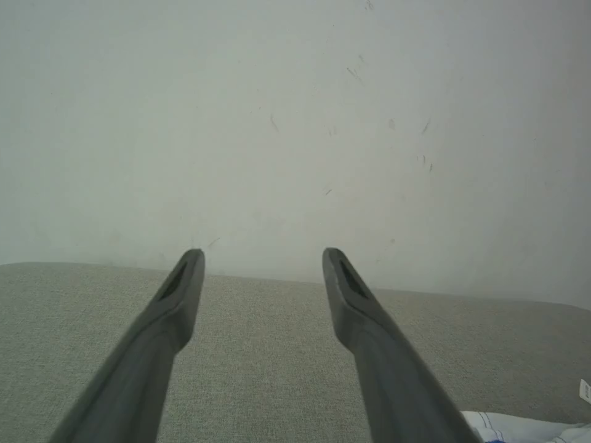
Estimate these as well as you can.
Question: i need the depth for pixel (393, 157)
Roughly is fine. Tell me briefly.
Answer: Roughly 22 in.

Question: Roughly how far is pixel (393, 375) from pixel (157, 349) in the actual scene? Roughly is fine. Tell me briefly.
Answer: roughly 2 in

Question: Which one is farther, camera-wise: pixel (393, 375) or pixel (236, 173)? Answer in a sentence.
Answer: Pixel (236, 173) is further away.

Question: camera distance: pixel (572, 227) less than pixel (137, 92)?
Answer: no

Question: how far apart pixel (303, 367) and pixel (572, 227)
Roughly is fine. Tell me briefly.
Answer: About 28 in, straight-line.

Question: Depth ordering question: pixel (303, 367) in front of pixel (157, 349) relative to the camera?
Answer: no

